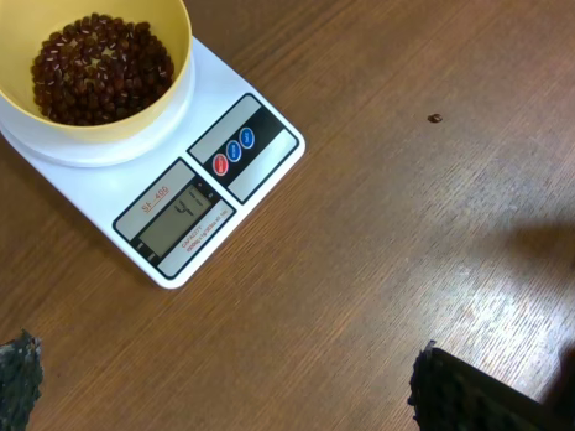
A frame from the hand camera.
the 3d offset from hand to the bowl @ (19, 22) in hand frame
I need it in inches. Count right and up and forward as positive.
[-5.2, 3.0, 8.1]
my fingertips and the scale @ (178, 180): how far apart? I need it in inches.
7.9
